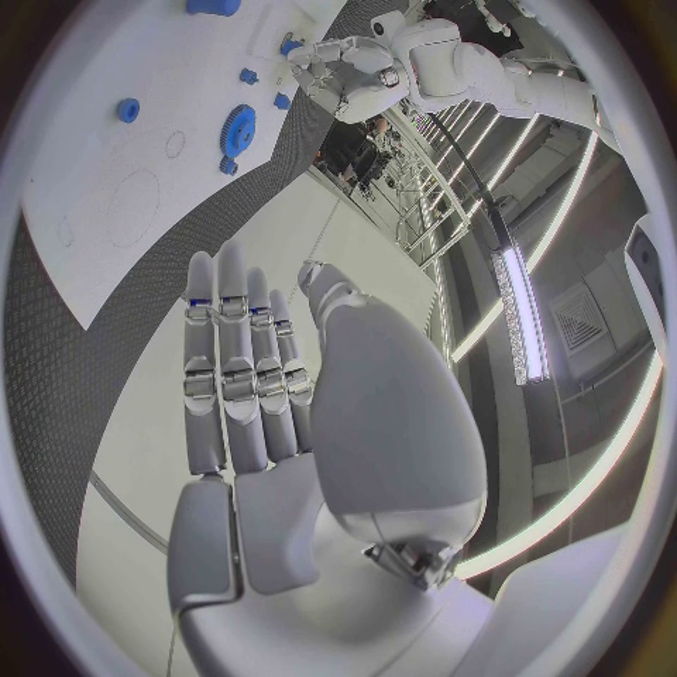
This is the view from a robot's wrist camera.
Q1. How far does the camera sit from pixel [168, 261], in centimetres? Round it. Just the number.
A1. 19

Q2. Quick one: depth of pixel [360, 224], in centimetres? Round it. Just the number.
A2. 110

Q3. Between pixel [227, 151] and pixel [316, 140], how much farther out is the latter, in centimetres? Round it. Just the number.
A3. 30

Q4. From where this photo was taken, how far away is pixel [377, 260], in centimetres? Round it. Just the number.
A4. 116

